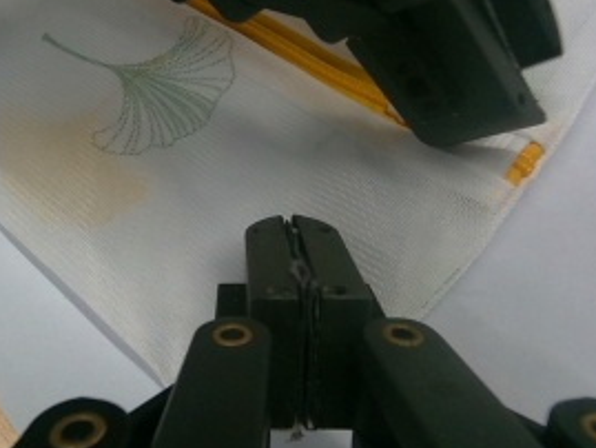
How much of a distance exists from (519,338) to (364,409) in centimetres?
5.1

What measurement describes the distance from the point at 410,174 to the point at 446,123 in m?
0.014

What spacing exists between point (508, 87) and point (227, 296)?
0.240 feet

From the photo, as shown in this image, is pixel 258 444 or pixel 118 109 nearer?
pixel 258 444

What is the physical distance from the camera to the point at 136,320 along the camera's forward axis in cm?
10.8

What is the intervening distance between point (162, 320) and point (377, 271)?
0.165 feet

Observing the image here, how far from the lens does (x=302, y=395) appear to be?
2.92 inches

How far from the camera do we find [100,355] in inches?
4.15

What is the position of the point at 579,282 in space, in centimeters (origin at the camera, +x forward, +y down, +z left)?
(11.0, 1.3, -6.0)

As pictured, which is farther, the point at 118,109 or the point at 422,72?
the point at 118,109

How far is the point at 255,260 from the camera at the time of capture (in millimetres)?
83

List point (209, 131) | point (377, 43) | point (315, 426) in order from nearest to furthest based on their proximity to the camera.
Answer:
1. point (315, 426)
2. point (377, 43)
3. point (209, 131)

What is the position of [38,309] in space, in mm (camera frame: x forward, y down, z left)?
(111, 21, 63)

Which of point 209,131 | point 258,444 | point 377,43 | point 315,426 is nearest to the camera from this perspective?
point 258,444

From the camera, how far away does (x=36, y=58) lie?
14.3cm

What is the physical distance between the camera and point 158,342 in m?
0.106

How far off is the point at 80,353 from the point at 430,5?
0.105m

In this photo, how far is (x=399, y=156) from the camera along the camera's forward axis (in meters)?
0.124

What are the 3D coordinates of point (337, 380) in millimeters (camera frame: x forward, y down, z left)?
(73, 23, -6)

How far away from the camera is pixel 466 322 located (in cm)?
10.7

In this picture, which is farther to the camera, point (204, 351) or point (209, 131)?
point (209, 131)

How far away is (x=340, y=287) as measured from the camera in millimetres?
74

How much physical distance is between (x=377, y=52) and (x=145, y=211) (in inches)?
2.64
